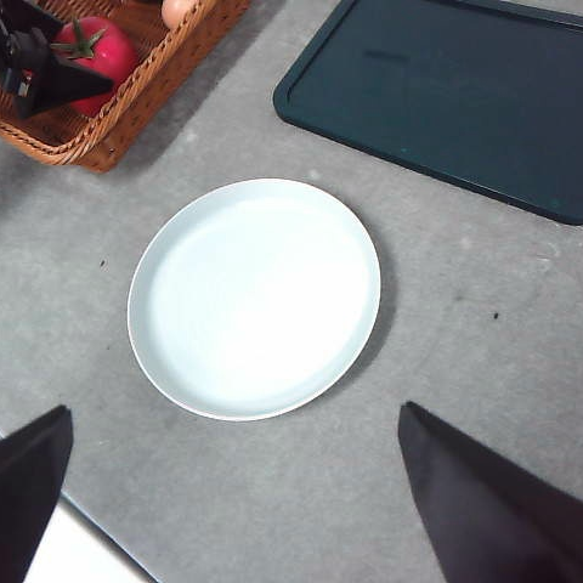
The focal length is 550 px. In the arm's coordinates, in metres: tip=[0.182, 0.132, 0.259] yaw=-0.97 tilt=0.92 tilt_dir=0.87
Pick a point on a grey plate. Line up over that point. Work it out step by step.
Grey plate: at (254, 298)
Where the gripper would land: (370, 528)
Gap right in the picture ≈ -0.063 m
Gap up in the picture ≈ 0.155 m
Picture right, in the arm's axes = (cos(yaw), sin(yaw)) = (cos(-0.97), sin(-0.97)) = (0.565, -0.825)
Picture up, in the arm's axes = (-sin(yaw), cos(yaw)) = (0.825, 0.565)
Move = gap right × picture right + gap up × picture up = -0.063 × (0.565, -0.825) + 0.155 × (0.825, 0.565) = (0.092, 0.140) m
Goal = tip + move = (0.182, 0.132) + (0.092, 0.140) = (0.274, 0.272) m
Distance to move = √(0.092² + 0.140²) = 0.168 m
Lined up already (within 0.02 m)? 0.168 ≥ 0.02, so no
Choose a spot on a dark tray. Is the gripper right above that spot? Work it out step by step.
Dark tray: at (445, 103)
Where the gripper would land: (370, 528)
Gap right in the picture ≈ 0.091 m
Gap up in the picture ≈ 0.293 m
Picture right, in the arm's axes = (cos(yaw), sin(yaw)) = (cos(-0.97), sin(-0.97)) = (0.565, -0.825)
Picture up, in the arm's axes = (-sin(yaw), cos(yaw)) = (0.825, 0.565)
Move = gap right × picture right + gap up × picture up = 0.091 × (0.565, -0.825) + 0.293 × (0.825, 0.565) = (0.293, 0.090) m
Goal = tip + move = (0.182, 0.132) + (0.293, 0.090) = (0.475, 0.222) m
Distance to move = √(0.293² + 0.090²) = 0.307 m
Lined up (within 0.02 m)? 0.307 ≥ 0.02, so no
